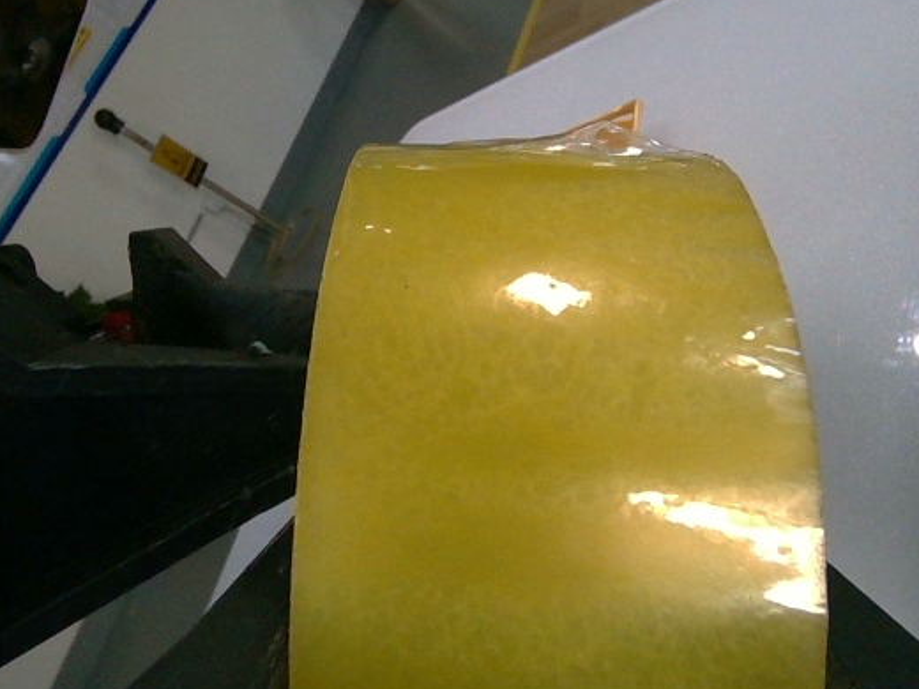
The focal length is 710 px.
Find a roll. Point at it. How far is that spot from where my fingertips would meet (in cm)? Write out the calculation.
Where the fingertips would meet: at (521, 484), depth ~ 10.0 cm
Roll: at (555, 479), depth ~ 6.4 cm
Forward = object depth - fingertip depth = 6.4 - 10.0 = -3.6 cm
Right of the fingertips ~ 0.0 cm
Down from the fingertips ~ -0.9 cm
Distance = sqrt(forward**2 + right**2 + down**2) = sqrt((-3.6)**2 + 0.0**2 + (-0.9)**2) = 3.7 cm
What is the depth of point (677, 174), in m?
0.08
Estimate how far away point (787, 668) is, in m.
0.06
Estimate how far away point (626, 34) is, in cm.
71.6
